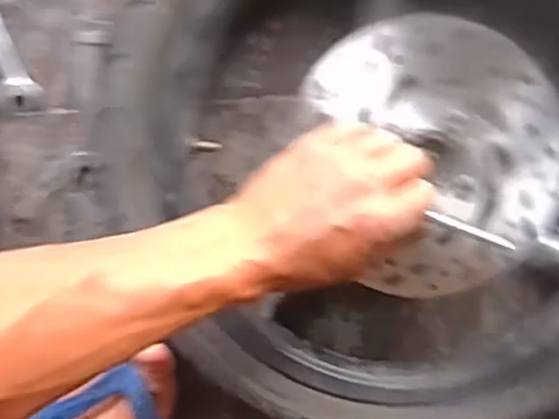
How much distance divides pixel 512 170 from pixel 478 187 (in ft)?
0.084

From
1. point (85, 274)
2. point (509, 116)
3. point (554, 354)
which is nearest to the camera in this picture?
point (85, 274)

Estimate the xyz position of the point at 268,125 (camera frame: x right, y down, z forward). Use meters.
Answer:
(-0.008, -0.068, 0.573)

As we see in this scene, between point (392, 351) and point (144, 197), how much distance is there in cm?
23.2

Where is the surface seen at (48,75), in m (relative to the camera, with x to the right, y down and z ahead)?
(-0.180, -0.104, 0.555)

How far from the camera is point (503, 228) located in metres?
0.472

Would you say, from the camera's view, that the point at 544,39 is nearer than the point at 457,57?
No

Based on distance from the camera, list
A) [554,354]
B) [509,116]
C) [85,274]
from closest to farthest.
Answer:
1. [85,274]
2. [509,116]
3. [554,354]

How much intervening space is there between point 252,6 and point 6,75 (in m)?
0.200

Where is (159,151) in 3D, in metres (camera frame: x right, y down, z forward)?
(-0.085, -0.041, 0.502)

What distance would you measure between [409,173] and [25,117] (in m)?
0.312

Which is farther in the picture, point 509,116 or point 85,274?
point 509,116

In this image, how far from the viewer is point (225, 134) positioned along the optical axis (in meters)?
0.549

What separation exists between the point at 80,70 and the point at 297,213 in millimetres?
255

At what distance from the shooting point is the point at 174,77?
0.495 m

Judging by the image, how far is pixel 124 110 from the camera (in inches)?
19.72

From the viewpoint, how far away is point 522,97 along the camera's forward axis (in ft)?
1.507

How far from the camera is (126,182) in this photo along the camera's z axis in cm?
50.6

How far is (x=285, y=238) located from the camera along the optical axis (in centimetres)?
39.4

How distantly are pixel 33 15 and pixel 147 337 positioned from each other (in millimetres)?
307

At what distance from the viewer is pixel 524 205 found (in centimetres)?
47.0

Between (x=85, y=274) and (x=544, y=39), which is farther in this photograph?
(x=544, y=39)

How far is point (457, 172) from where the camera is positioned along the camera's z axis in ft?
1.555
